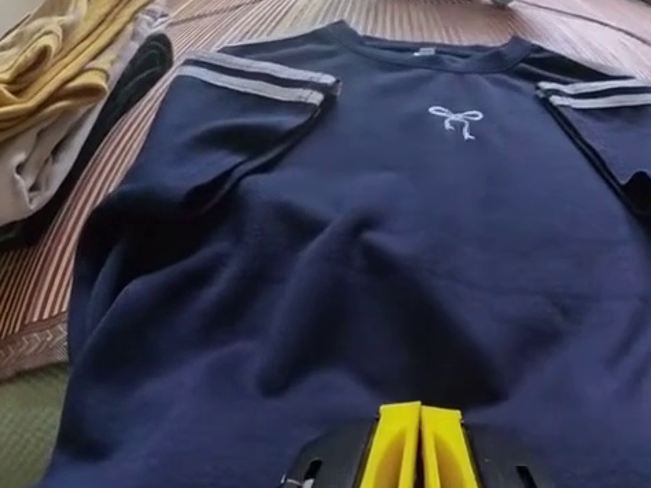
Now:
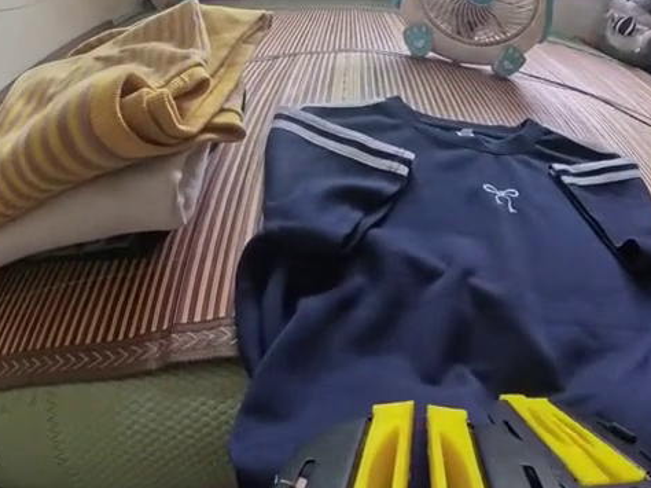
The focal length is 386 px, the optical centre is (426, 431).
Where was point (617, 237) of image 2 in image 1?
[623, 171]
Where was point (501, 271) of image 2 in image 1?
[425, 218]
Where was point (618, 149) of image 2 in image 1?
[636, 73]
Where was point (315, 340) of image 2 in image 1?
[137, 336]
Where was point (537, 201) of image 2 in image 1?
[510, 126]
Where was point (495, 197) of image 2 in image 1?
[444, 121]
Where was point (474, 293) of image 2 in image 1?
[369, 254]
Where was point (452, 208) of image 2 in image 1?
[378, 138]
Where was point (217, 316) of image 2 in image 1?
[60, 311]
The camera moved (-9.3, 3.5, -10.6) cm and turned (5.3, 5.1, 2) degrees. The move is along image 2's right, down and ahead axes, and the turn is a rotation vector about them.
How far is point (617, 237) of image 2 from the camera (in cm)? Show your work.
Same point in image 1: (623, 171)
Lens distortion: too large to triangulate
Depth ≈ 38.7 cm
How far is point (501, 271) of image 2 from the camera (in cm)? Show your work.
Same point in image 1: (425, 218)
Lens distortion: too large to triangulate
Depth ≈ 33.7 cm
